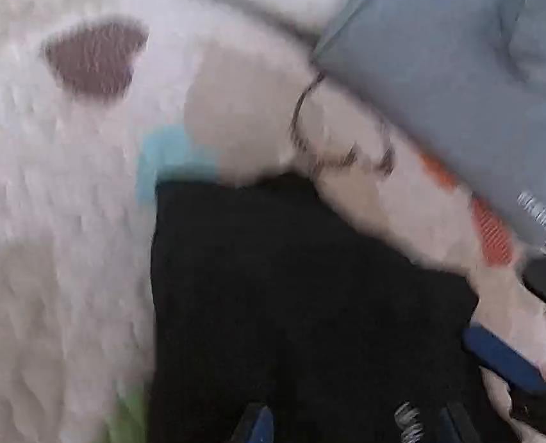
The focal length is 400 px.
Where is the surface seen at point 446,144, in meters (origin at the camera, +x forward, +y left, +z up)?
(0.368, -0.169, 0.084)

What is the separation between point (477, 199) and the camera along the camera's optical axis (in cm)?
40.0

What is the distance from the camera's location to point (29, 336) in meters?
0.14

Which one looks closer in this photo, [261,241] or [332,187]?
[261,241]

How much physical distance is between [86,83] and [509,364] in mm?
291

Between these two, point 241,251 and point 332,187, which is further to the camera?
point 332,187

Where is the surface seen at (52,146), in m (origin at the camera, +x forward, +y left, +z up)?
(0.188, 0.119, 0.046)

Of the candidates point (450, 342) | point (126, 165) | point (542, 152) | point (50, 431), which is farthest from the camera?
point (542, 152)

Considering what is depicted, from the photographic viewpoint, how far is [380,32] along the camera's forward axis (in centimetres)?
31.6

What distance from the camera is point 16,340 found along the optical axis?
13.6 cm

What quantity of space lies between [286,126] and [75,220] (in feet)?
0.53

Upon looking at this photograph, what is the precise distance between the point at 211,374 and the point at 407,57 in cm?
31.7

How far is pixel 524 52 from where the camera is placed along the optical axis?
0.32 m

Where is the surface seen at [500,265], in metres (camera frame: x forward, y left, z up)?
(0.365, -0.238, -0.040)

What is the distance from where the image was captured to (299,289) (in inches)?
6.23

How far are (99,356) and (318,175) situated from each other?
0.18 metres

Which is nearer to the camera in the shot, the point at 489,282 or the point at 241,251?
the point at 241,251

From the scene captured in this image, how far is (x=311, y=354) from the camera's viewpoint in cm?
14.6

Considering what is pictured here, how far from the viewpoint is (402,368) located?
6.19 inches

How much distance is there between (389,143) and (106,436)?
31.5cm

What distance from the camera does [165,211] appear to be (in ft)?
0.57

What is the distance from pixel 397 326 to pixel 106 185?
6.38 inches

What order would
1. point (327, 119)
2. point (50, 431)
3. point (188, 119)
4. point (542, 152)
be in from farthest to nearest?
point (542, 152) → point (327, 119) → point (188, 119) → point (50, 431)
